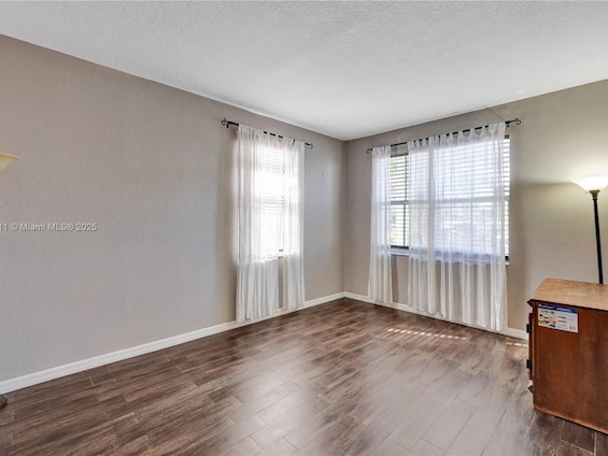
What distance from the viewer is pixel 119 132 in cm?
263

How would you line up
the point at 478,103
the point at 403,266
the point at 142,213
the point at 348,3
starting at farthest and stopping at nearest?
the point at 403,266, the point at 478,103, the point at 142,213, the point at 348,3

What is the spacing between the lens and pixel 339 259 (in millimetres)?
4880

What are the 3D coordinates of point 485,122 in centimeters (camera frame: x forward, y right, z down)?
(341, 221, -129)

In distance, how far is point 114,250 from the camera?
8.54 feet

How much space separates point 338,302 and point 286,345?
1812 millimetres

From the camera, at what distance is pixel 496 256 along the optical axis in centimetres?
323

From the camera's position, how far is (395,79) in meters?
2.76

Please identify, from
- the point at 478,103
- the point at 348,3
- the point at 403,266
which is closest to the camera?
the point at 348,3

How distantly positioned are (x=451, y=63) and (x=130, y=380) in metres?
3.84

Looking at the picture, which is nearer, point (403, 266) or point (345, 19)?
point (345, 19)

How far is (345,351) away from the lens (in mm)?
2856

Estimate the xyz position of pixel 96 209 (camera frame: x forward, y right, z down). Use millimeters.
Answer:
(2508, -1860, -168)

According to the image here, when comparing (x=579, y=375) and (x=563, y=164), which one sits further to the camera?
(x=563, y=164)

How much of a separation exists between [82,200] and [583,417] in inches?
159

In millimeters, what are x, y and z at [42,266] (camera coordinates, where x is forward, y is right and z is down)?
(2273, -2123, 311)

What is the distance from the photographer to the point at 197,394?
2119mm

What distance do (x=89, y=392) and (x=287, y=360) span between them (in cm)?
157

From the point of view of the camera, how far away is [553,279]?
2.84m

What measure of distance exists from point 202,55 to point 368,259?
3565mm

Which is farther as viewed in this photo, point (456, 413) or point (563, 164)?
point (563, 164)

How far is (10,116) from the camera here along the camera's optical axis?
84.8 inches

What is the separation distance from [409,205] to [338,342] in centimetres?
213
